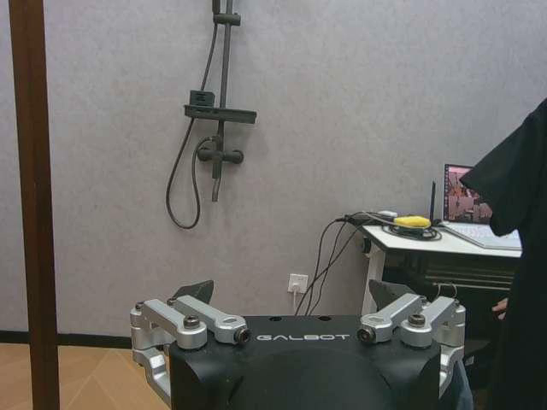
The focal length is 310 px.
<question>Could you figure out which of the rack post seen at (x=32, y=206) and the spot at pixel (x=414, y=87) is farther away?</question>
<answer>spot at pixel (x=414, y=87)</answer>
